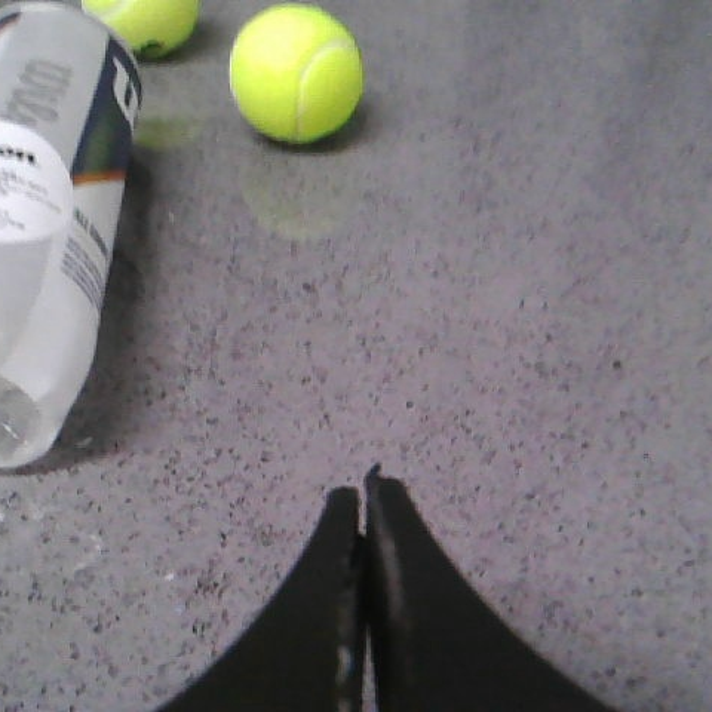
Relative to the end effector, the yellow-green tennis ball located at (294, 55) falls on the left.
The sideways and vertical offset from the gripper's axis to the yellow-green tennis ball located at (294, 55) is 3.3 centimetres left and 7.5 centimetres up.
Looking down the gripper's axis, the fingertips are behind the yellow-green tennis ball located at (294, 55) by 27.3 centimetres.
